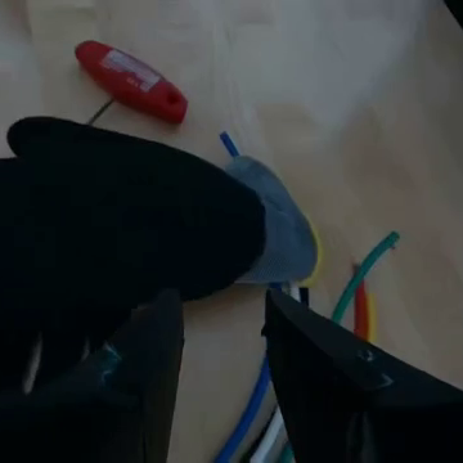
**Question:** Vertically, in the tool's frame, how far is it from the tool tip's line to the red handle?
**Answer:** Jog 2.2 in up.

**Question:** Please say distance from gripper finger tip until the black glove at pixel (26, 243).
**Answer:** Approximately 3.7 in.

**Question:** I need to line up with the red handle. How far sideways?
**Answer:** I'd say 1.7 in left.

